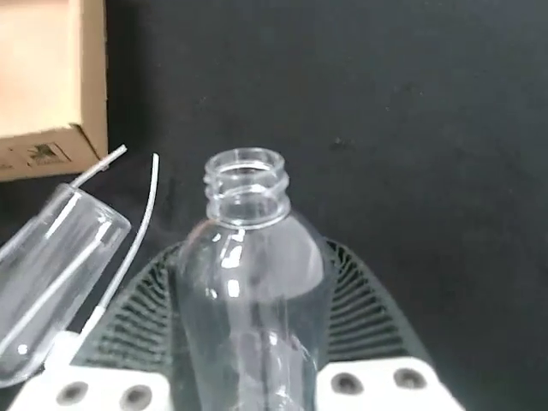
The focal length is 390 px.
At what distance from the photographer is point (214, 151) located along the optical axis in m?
0.249

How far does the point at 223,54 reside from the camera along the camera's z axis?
10.95 inches

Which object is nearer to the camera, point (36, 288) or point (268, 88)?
point (36, 288)

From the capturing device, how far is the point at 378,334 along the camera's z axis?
10.2 centimetres

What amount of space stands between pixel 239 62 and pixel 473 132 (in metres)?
0.170

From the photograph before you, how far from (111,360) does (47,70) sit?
0.257 metres

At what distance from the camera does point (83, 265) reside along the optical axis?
0.689 feet

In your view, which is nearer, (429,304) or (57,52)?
(429,304)

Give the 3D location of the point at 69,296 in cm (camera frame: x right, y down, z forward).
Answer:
(-10.5, 5.0, 20.5)

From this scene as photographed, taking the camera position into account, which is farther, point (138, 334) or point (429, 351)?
point (429, 351)

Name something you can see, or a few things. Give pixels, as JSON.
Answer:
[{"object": "open-necked bottle", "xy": [247, 206]}]

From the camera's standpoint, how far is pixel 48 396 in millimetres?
82

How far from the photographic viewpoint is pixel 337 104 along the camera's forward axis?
0.269m

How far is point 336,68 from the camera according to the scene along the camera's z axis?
280mm

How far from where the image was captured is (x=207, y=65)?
274mm

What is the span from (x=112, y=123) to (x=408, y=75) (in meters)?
0.208

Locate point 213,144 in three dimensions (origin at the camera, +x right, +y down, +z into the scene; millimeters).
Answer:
(-36, -37, 251)

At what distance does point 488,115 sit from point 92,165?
10.38 inches
